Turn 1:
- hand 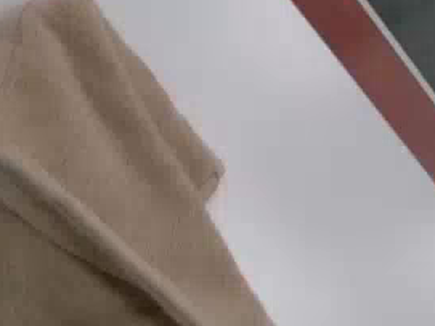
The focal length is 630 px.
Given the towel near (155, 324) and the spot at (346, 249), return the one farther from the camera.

spot at (346, 249)

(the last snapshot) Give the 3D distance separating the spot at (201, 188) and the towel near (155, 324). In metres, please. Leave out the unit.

0.092

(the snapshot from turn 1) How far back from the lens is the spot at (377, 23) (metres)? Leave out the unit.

3.145

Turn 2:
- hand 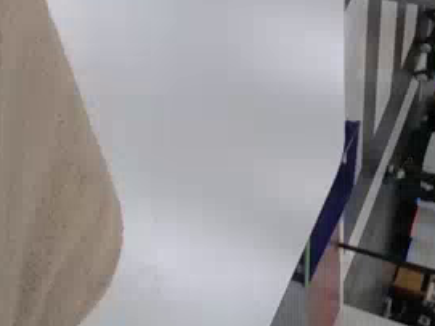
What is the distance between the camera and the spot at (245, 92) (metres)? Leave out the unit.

0.467

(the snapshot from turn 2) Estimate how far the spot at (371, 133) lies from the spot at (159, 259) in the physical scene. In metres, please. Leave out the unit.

5.702

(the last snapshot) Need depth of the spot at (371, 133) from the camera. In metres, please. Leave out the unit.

5.912

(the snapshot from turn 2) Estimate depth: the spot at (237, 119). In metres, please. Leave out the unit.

0.469

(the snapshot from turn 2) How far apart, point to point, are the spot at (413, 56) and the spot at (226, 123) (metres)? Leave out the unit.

6.935

